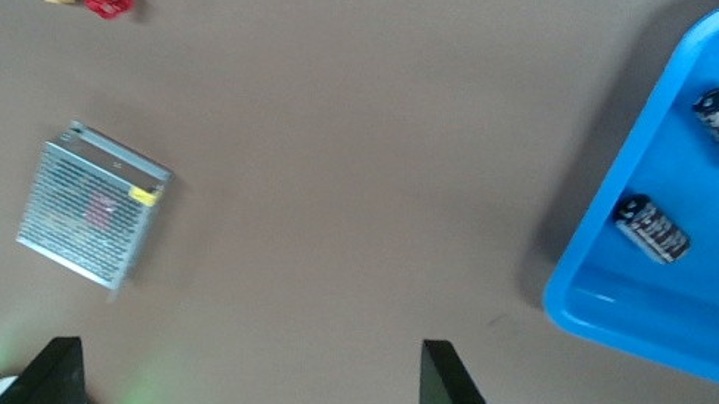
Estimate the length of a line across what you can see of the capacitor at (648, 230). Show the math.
Actual size ≈ 2.9 cm
Edges: (635, 244), (665, 214)
Apparent size = √((665 − 635)² + (244 − 214)²) = 42 px
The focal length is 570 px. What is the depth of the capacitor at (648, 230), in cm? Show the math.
Distance from the camera = focal length × actual size / apparent size = 570 × 2.9 / 42 = 39.4 cm
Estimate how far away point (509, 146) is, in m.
0.433
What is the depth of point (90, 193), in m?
0.471
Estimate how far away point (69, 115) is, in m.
0.492
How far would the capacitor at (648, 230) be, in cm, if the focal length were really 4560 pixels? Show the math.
Distance from the camera = focal length × actual size / apparent size = 4560 × 2.9 / 42 = 314.9 cm
